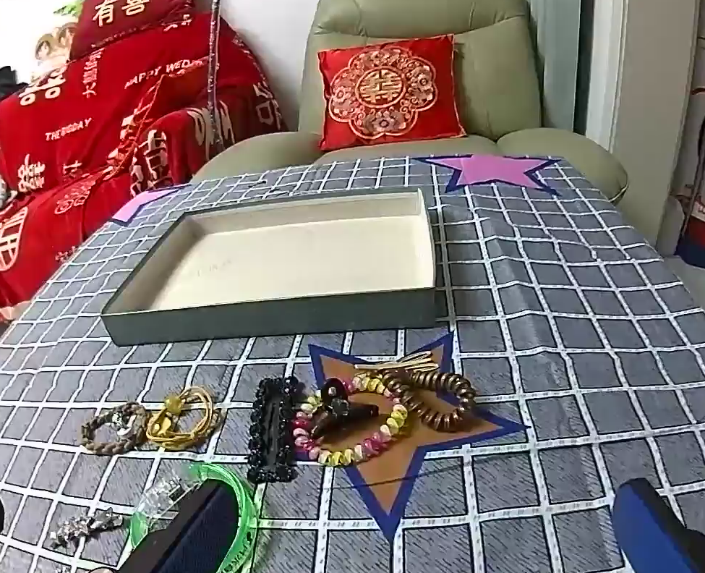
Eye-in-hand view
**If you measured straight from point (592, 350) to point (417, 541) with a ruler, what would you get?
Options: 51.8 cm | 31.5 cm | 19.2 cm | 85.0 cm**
19.2 cm

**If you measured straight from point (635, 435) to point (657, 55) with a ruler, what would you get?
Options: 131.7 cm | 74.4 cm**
131.7 cm

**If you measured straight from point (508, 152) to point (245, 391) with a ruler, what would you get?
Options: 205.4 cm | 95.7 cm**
95.7 cm

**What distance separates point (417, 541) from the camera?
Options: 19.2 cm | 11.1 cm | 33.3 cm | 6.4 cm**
19.2 cm

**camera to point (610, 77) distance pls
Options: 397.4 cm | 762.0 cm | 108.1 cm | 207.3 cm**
108.1 cm

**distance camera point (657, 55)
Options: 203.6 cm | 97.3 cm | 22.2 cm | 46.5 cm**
97.3 cm

